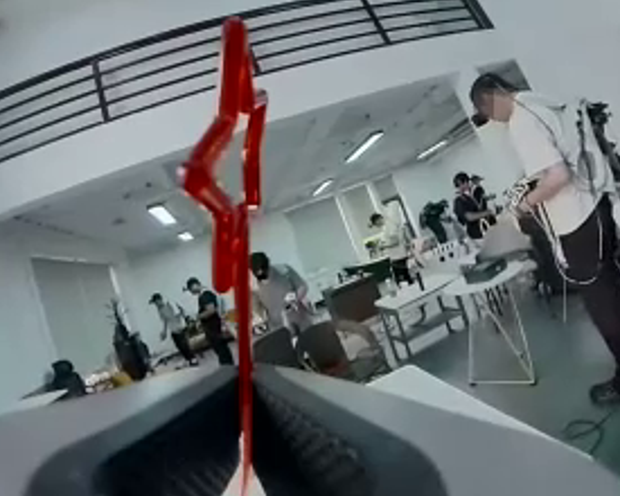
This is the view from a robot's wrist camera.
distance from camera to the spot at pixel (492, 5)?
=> around 3.37 meters
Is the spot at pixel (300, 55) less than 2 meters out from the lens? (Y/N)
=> N
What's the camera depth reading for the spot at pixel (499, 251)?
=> around 2.81 meters
